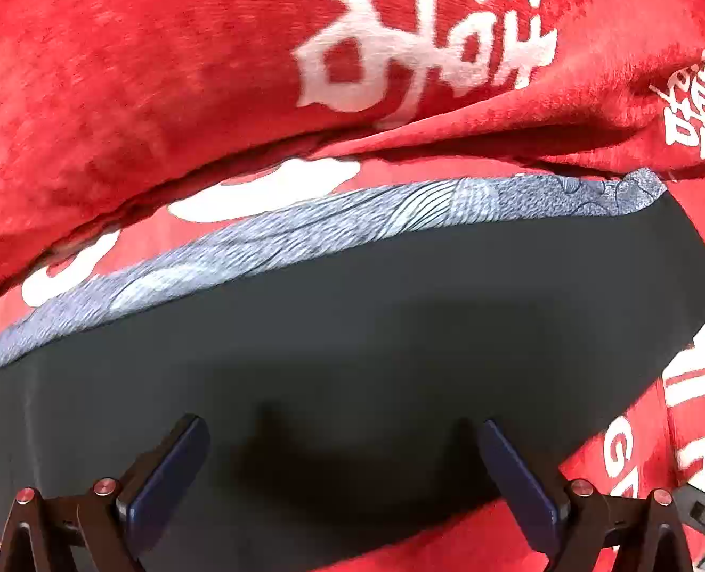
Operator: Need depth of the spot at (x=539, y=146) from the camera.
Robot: 19.0 cm
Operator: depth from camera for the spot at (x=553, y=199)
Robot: 17.2 cm
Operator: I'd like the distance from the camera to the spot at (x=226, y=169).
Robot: 19.6 cm
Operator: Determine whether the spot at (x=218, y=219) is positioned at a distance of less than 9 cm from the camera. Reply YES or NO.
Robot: NO
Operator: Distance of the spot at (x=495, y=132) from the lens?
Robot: 18.1 cm
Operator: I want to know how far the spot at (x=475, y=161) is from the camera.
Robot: 19.7 cm
